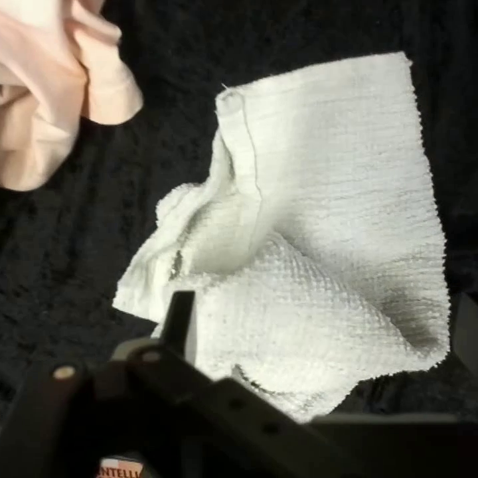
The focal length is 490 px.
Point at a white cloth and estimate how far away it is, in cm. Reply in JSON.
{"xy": [301, 241], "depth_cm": 26.0}
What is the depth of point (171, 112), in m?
0.295
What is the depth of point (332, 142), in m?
0.249
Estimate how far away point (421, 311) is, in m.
0.263
